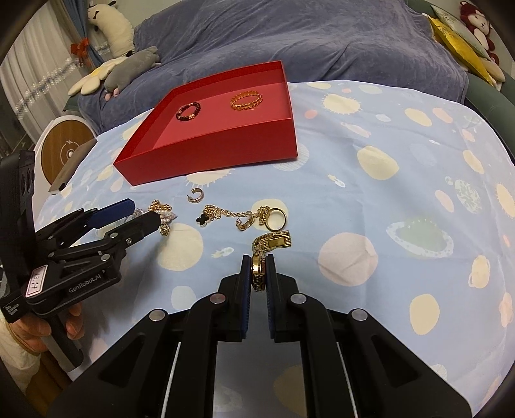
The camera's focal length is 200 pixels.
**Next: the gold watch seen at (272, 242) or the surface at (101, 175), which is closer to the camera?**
gold watch seen at (272, 242)

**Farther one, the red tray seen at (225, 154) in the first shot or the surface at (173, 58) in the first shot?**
surface at (173, 58) in the first shot

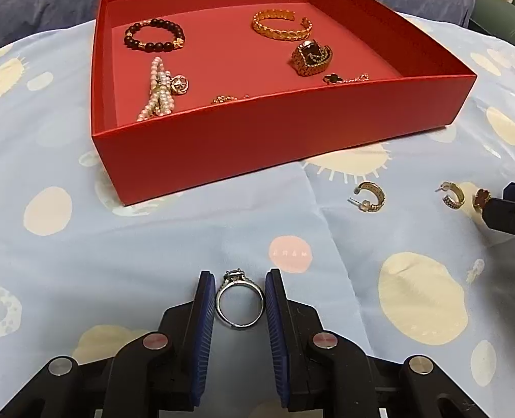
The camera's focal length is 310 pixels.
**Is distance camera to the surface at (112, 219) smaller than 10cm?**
no

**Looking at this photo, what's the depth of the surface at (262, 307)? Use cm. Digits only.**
12.6

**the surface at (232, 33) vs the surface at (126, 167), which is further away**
surface at (232, 33)

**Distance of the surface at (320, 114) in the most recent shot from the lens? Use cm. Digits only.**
14.9

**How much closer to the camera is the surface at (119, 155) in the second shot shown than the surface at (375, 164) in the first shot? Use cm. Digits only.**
6.0

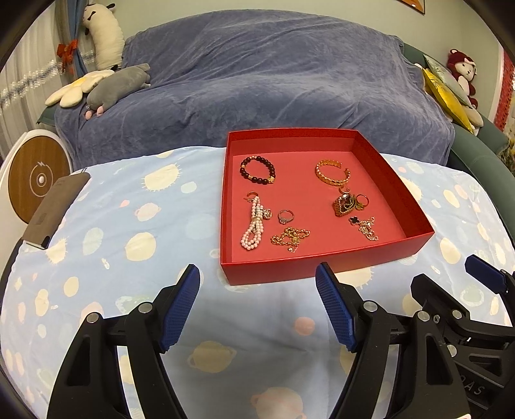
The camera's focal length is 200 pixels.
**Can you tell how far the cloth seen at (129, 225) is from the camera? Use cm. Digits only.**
24.5

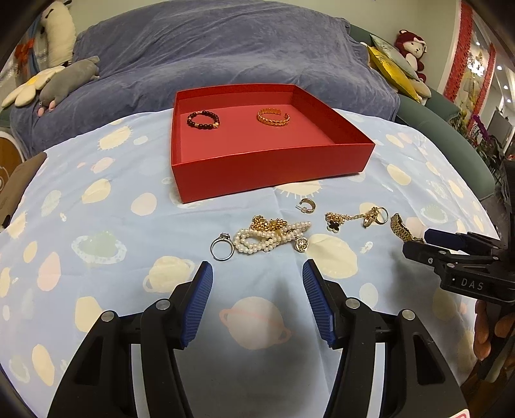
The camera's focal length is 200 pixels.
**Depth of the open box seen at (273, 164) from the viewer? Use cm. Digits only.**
19.3

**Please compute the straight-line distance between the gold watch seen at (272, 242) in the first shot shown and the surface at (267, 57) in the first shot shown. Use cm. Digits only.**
77.8

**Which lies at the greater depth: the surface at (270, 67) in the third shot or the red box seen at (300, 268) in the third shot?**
surface at (270, 67) in the third shot

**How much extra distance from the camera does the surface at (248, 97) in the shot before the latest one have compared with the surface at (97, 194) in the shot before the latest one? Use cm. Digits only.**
37.5

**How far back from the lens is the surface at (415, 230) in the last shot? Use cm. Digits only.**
20.4

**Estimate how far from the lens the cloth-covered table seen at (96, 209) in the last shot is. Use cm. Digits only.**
17.4

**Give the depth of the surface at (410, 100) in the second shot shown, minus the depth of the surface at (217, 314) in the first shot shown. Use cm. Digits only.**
9.3

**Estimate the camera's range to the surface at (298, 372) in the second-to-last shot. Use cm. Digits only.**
13.6

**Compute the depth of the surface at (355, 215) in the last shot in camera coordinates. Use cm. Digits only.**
20.8

